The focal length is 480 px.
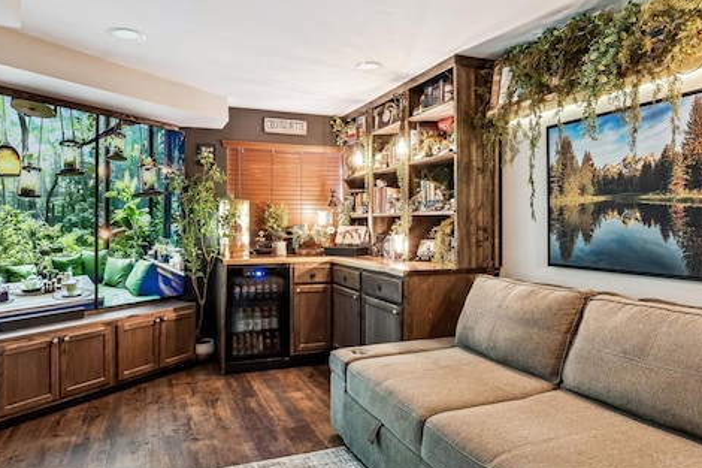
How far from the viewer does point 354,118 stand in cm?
506

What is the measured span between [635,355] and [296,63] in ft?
9.11

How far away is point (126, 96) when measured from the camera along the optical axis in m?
3.55

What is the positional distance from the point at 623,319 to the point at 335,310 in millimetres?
2641

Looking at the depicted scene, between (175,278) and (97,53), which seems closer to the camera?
(97,53)

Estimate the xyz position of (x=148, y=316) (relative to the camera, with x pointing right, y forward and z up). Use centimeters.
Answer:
(-171, 397, -69)

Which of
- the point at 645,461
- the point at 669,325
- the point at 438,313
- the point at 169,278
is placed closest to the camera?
the point at 645,461

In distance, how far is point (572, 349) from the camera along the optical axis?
2.37m

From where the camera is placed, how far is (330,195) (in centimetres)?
523

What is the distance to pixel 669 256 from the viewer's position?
8.12ft

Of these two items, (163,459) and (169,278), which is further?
(169,278)

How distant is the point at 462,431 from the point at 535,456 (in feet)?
0.98

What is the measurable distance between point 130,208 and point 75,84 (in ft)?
4.03

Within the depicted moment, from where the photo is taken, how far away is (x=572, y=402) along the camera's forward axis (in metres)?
2.16

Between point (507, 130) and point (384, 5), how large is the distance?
122cm

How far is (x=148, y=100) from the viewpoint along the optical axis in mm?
3726

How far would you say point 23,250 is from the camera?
11.4 feet

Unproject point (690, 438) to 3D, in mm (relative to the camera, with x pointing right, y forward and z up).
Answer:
(1222, 1817, -736)

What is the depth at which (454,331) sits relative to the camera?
3.54 metres

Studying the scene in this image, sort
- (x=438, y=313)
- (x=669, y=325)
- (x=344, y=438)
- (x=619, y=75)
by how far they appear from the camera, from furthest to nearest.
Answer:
(x=438, y=313) > (x=344, y=438) > (x=619, y=75) > (x=669, y=325)

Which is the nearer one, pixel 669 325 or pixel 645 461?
pixel 645 461

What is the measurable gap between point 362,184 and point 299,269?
4.38ft

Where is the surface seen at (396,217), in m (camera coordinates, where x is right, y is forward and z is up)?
(0.42, 4.54, 0.16)
